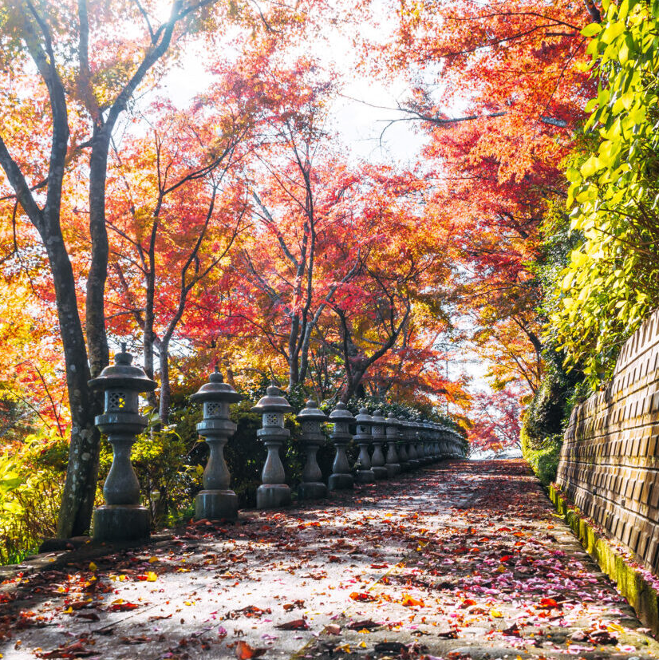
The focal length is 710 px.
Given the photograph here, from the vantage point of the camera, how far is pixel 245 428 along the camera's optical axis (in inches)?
426

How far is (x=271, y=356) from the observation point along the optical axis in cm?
2134

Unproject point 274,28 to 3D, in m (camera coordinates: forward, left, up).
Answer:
(10.48, 0.82, 4.54)

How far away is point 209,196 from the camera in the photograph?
48.7 ft

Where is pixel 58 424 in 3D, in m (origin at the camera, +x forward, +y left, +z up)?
(13.74, 5.02, -1.74)

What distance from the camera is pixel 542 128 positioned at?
11.8 meters

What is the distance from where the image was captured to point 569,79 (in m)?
10.7

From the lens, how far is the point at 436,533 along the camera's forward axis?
24.5 ft

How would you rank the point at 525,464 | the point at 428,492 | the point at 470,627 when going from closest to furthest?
the point at 470,627 → the point at 428,492 → the point at 525,464

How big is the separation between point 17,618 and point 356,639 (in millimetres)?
1781

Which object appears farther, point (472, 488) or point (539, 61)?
point (472, 488)

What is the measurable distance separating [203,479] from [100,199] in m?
3.46

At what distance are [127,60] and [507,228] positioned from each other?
11.6 metres

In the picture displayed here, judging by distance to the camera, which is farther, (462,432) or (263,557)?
(462,432)

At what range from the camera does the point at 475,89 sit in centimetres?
1221

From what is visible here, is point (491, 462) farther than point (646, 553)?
Yes

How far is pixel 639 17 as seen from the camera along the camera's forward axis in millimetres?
2896

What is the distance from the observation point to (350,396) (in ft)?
69.1

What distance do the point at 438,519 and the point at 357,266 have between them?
9.96 m

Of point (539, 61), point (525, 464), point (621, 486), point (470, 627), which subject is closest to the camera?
point (470, 627)

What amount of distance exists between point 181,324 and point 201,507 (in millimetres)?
8700

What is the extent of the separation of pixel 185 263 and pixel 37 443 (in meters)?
5.64

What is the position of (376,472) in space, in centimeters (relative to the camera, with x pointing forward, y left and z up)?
(1651, -108, -320)
